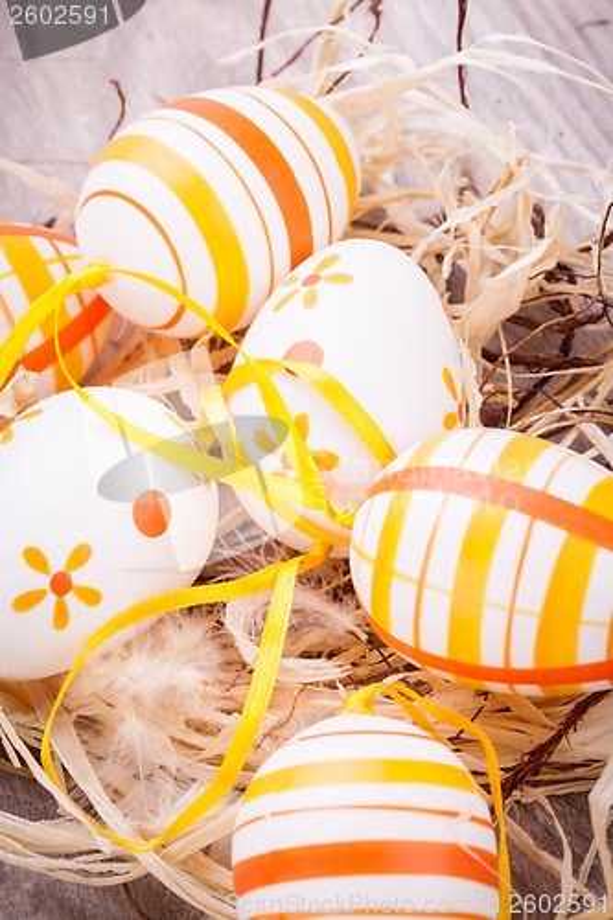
Q1. How wide does the hand have to open to take the painted eggshell at [363, 357]?
A: 0.4 cm
B: 0.9 cm
C: 4.1 cm
D: 2.0 cm
A1. C

Q2. What's the striped easter egg at [218, 201]'s width?
A: 4.1 cm
B: 6.0 cm
A2. A

Q3. What is the depth value of the yellow ribbon at [251, 701]?
A: 32.5 cm
B: 15.5 cm
C: 3.5 cm
D: 7.4 cm
A3. A

Q4. Depth estimate for the painted eggshell at [363, 357], please.
A: 21.1 cm
B: 51.3 cm
C: 32.9 cm
D: 80.0 cm
A4. C

Q5. What's the distance from my viewpoint to the striped easter egg at [218, 201]?
A: 71.2 cm
B: 148.1 cm
C: 34.3 cm
D: 307.8 cm
A5. C

